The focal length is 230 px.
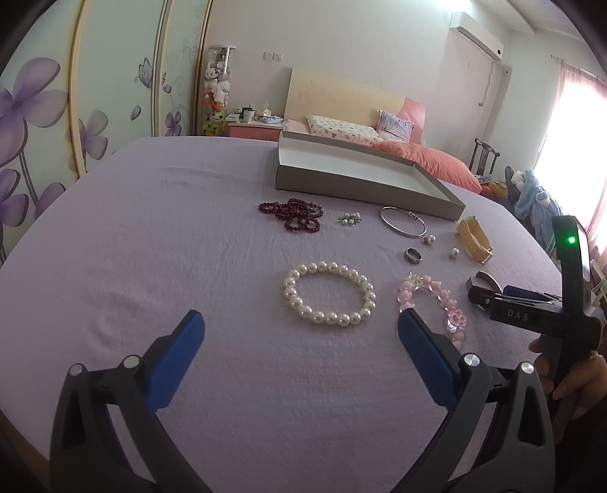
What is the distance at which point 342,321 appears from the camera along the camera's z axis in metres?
0.160

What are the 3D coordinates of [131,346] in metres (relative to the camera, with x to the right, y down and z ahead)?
(-0.113, 0.065, 0.112)

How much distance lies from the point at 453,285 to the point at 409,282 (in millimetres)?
77

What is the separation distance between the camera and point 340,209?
291 millimetres

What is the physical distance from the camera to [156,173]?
288 mm

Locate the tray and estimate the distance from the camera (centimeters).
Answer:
(360, 190), 30.5 centimeters

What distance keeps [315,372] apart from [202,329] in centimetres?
7.5

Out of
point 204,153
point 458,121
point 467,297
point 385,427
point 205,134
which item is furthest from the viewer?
point 458,121

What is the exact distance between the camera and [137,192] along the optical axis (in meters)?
0.242

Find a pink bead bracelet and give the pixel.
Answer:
(452,322)

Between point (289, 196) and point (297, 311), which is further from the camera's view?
point (289, 196)

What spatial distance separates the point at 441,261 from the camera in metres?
0.251

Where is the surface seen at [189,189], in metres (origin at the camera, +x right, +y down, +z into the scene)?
(-0.144, -0.074, 0.265)

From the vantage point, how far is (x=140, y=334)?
0.397 feet

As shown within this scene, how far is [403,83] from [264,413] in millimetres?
2731

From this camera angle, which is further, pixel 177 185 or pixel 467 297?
pixel 177 185

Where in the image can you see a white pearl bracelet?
(330, 319)

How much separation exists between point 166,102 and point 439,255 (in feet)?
5.917

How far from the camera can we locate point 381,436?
0.331 ft

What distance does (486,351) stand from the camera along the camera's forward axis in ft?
0.510
